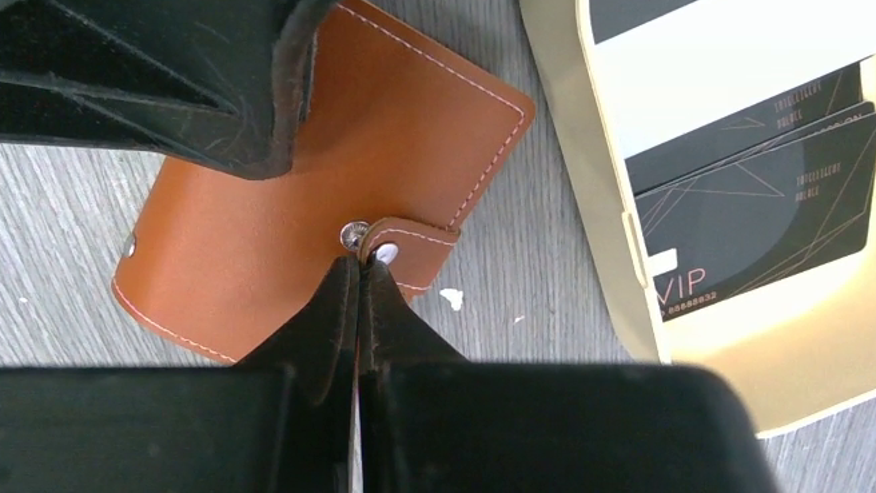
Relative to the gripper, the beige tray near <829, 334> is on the right.
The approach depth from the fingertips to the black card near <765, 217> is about 33 mm.
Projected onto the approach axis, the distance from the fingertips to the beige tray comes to 10 mm.
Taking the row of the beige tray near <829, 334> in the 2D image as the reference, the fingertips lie above it.
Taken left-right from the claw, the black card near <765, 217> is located 133 mm to the right.
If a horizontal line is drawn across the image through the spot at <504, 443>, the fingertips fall above it.
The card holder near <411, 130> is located 39 mm from the end effector's fingertips.
